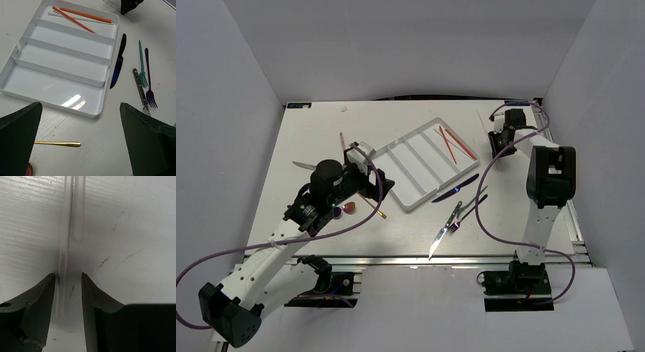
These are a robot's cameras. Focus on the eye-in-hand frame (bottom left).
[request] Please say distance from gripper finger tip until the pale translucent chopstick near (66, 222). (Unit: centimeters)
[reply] 5.2 centimetres
